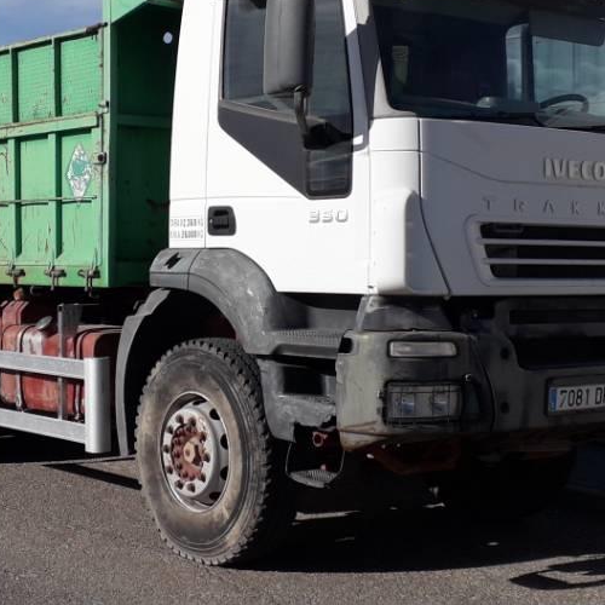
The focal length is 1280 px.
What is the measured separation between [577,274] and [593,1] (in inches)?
56.3

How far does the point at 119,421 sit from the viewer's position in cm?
679

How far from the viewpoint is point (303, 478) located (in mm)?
5765

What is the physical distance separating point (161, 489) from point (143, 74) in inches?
93.9

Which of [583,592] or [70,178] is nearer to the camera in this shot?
[583,592]

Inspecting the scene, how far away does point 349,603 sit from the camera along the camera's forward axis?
18.5ft

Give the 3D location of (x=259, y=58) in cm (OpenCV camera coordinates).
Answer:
(-20, -116, 605)

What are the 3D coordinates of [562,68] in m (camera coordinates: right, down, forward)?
(1.23, -1.12, 6.16)

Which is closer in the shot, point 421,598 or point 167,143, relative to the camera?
point 421,598

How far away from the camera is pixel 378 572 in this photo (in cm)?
615

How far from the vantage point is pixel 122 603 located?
5.48 meters

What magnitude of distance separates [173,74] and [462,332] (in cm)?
273

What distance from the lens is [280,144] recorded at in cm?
585

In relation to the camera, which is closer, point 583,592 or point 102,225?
point 583,592

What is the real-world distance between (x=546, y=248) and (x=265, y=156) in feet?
4.36

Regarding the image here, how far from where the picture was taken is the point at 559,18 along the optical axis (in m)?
6.21

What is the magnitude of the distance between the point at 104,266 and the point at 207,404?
54.7 inches

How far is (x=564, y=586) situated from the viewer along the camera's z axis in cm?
605

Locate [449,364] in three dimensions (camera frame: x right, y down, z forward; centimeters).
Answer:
(59, 25, 532)

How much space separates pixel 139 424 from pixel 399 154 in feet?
6.87

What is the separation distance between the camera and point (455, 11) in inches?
229
